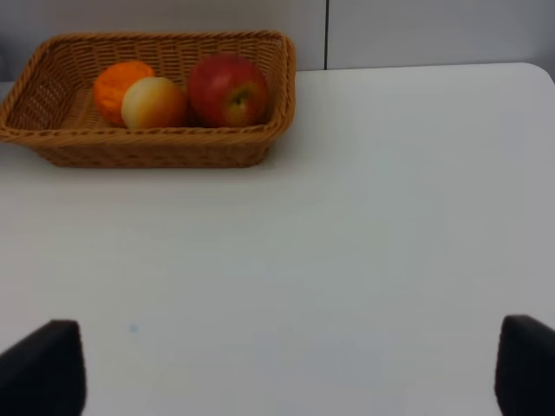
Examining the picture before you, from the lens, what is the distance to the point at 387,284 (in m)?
0.446

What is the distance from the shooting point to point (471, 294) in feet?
1.435

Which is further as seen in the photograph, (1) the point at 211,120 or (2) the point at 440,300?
(1) the point at 211,120

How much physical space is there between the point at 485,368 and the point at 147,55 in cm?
48.5

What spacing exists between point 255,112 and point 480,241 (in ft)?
0.836

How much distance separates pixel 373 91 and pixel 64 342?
0.578 meters

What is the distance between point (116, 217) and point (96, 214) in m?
0.021

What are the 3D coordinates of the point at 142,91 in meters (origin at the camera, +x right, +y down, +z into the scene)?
(-0.132, -0.117, 0.512)

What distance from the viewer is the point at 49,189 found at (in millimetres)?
538

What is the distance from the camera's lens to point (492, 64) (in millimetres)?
666

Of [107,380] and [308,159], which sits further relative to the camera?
[308,159]

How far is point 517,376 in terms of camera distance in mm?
110

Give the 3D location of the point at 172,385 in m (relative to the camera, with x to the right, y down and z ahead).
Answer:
(-0.079, 0.129, 0.392)

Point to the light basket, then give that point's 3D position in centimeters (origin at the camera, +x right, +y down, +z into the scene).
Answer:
(147, 147), at (-12.7, -6.2, 51.2)

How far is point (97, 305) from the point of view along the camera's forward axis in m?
0.442

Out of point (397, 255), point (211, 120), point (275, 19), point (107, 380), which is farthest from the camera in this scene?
point (275, 19)

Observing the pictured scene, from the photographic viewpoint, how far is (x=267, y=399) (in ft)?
1.255

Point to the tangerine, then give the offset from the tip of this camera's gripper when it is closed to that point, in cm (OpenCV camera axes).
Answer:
[117,85], offset (-16.9, -16.0, 41.9)

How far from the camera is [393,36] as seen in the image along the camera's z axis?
25.03 inches
